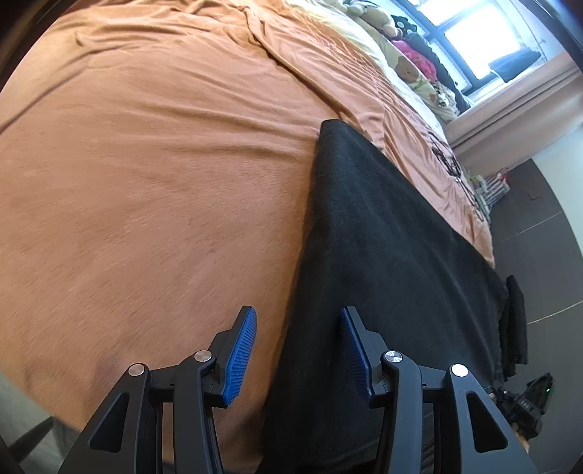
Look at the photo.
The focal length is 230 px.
the point at (376, 189) camera distance (m)	0.214
the orange fleece blanket at (144, 178) range from camera (m)	0.116
the point at (167, 175) depth value (m)	0.126
the point at (255, 157) z-depth (m)	0.174
range to the point at (396, 324) (m)	0.153
the point at (97, 227) distance to camera (m)	0.090
Euclidean distance the point at (396, 324) to the orange fleece blanket at (144, 178) (m)	0.198
